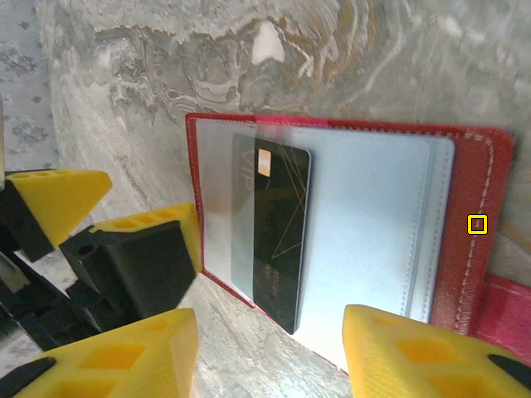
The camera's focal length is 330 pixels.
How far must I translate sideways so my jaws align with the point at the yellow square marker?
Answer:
Right: 0.058 m
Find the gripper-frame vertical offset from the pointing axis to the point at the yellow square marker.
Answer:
Up: 0.027 m
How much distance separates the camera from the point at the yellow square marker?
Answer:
Approx. 0.091 m
